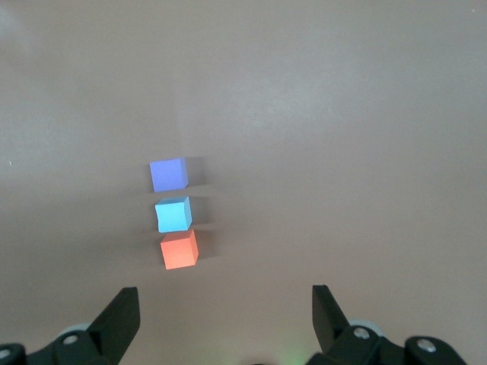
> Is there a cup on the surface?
No, there isn't.
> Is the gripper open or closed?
The gripper is open.
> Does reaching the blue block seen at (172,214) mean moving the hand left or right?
left
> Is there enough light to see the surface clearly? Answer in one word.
Yes
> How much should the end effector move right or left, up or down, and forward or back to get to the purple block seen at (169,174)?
13.5cm left; 2.9cm up; 42.5cm forward
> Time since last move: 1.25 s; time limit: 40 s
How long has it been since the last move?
1.25 s
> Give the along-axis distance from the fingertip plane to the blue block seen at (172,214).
42.6cm
